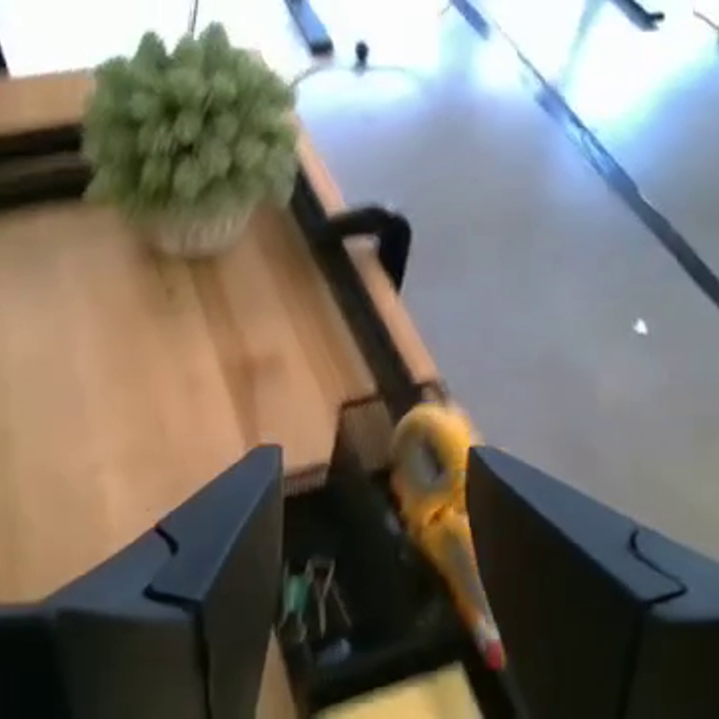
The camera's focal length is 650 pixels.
In the real world, how wide is the plant at column 186, row 122, in inches? Digits only.
=> 5.2
